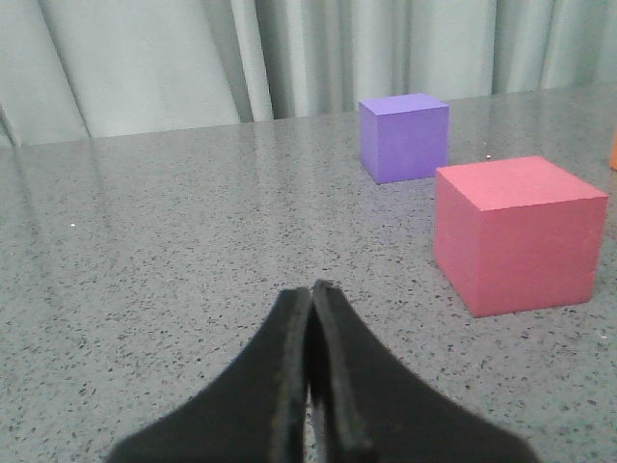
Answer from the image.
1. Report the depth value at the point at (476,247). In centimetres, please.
That's 22.2 cm.
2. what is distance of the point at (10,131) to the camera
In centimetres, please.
Estimated at 60.8 cm.
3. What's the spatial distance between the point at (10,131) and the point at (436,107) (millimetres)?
Estimated: 534 mm.
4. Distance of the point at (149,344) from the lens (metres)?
Maybe 0.237 m.
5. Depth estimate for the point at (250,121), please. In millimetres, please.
I'd say 652 mm.
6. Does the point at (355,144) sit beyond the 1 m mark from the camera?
no
